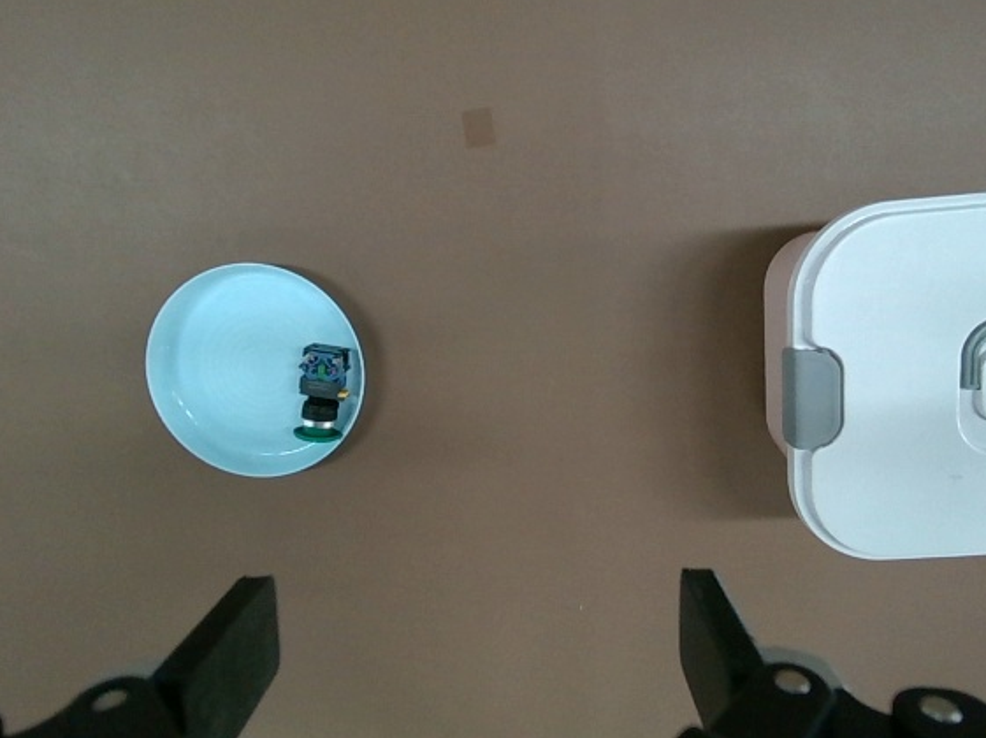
The light blue plate sits 23.0 inches from the camera.
In this image, the depth of the white lidded box is roughly 16.8 inches.
The true width of the light blue plate is 7.2 inches.
